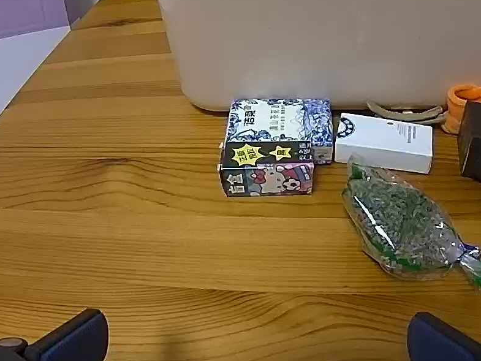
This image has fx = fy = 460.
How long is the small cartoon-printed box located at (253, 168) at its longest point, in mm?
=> 52 mm
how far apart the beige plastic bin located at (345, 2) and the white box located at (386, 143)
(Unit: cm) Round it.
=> 9 cm
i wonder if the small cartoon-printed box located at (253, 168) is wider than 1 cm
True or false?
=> true
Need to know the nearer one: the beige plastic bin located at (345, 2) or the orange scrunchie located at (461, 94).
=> the beige plastic bin
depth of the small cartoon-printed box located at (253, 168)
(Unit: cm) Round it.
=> 25 cm
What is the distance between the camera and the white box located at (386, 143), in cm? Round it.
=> 27 cm
